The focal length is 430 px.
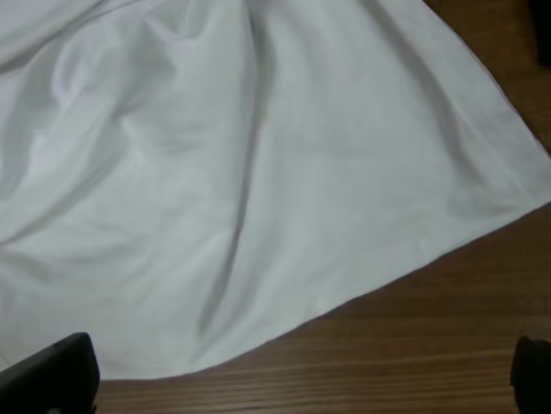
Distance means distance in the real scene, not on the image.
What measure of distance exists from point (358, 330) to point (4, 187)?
12.12 inches

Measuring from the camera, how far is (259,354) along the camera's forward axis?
32.0 centimetres

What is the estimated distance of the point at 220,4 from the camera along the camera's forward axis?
0.980 ft

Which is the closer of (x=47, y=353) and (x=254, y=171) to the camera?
(x=47, y=353)

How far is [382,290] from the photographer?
0.286 m

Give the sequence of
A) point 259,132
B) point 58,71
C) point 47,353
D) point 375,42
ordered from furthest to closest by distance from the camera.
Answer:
point 58,71 → point 259,132 → point 375,42 → point 47,353

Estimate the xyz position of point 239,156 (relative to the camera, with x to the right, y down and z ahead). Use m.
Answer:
(-0.025, -0.035, 0.307)

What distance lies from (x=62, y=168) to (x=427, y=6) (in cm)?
29.5

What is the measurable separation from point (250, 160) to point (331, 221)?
2.78 inches

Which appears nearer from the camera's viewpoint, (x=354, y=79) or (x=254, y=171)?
(x=354, y=79)

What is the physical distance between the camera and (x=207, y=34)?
30.4 cm

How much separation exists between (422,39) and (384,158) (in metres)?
0.077

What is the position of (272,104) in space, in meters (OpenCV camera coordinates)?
(-0.001, -0.070, 0.295)

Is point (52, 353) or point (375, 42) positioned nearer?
point (52, 353)

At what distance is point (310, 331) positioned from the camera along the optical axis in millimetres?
305

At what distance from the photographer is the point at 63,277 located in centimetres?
36.6

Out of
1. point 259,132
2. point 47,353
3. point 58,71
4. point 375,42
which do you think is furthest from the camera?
point 58,71

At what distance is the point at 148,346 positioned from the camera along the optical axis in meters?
0.348

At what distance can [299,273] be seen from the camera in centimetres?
30.3

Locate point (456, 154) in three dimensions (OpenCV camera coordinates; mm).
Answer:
(114, -33, 261)

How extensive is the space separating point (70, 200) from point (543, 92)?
1.136 feet

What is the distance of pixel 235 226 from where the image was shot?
31.4cm

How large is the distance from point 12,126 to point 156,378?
0.765 ft
